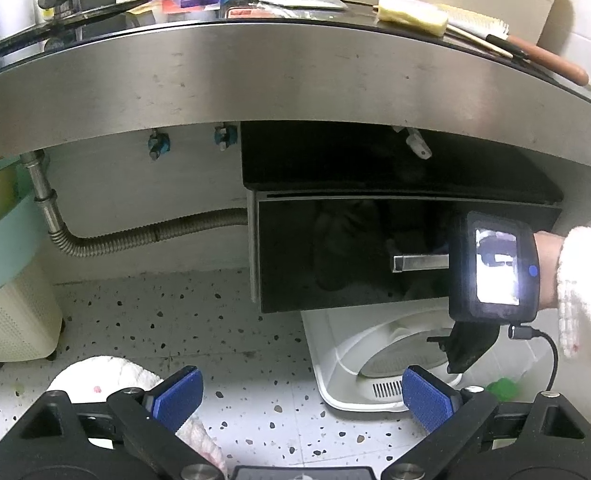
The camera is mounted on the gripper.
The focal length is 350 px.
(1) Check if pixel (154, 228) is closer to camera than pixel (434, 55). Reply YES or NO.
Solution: NO
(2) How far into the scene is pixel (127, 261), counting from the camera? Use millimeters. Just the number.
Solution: 1000
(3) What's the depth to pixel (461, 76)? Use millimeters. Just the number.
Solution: 229
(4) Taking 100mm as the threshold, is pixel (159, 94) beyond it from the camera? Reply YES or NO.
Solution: YES
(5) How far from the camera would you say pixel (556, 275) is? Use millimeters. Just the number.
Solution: 226
